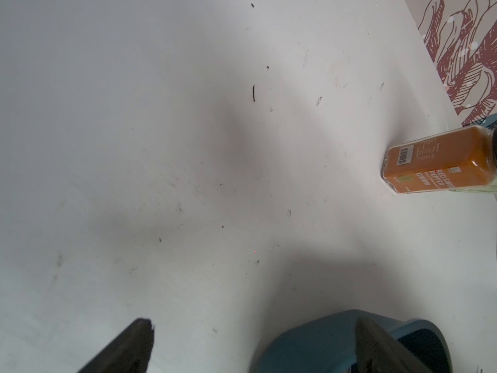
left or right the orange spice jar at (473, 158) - right
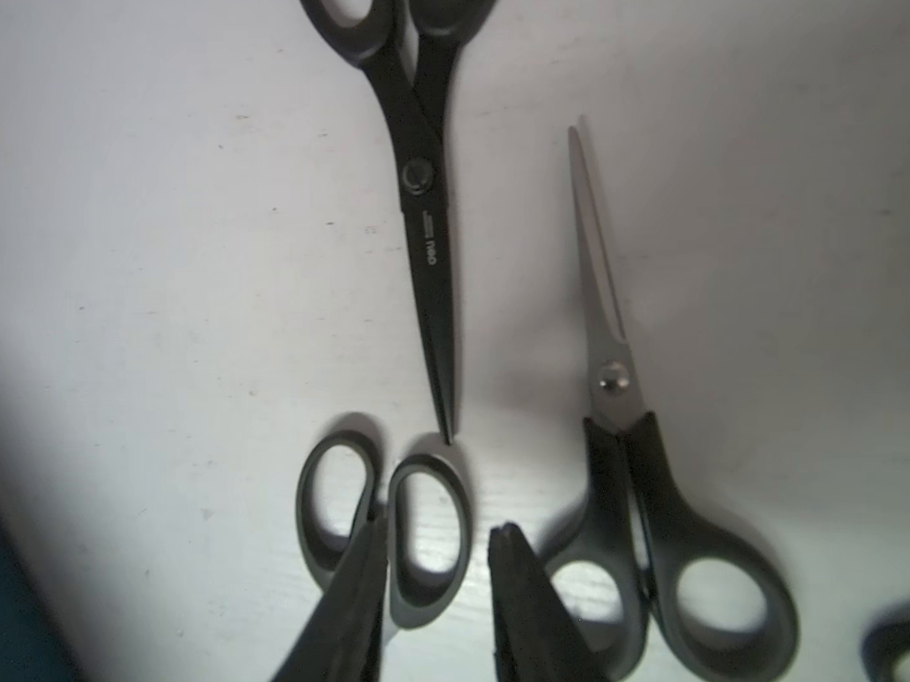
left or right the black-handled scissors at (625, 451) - right
